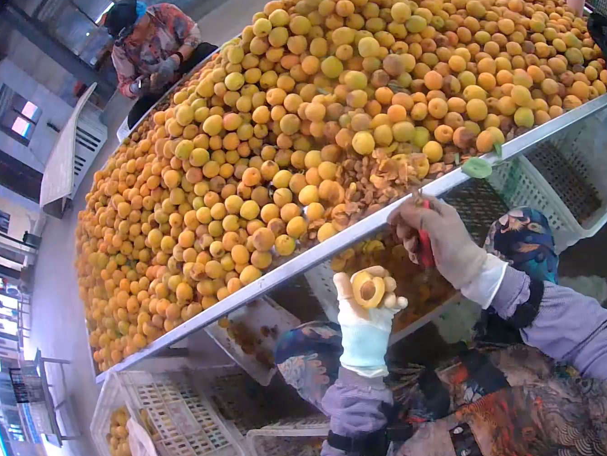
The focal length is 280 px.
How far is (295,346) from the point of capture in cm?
41.1

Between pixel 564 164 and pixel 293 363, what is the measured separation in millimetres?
1053

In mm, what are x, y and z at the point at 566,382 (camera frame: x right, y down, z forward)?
(282, 174, 165)

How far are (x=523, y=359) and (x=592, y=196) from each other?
2.528 ft

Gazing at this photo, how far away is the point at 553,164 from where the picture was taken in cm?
65.4

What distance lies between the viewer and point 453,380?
0.999 ft

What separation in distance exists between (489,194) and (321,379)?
2.482 ft

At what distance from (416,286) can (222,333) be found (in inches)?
31.04

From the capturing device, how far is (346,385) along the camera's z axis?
0.31 m

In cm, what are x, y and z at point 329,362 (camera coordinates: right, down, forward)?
(3.5, 21.3, 40.5)

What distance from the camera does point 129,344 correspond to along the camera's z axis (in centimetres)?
60.2

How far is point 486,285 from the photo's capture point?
0.26 meters

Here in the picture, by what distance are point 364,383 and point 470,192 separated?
0.73 meters

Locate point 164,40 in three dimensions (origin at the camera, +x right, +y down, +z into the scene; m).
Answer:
(-0.731, -0.902, 1.006)

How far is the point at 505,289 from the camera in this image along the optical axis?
0.25 meters

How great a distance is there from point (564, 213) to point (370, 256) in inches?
20.99

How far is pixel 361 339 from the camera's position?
0.33 m

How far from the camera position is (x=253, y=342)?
3.151 ft
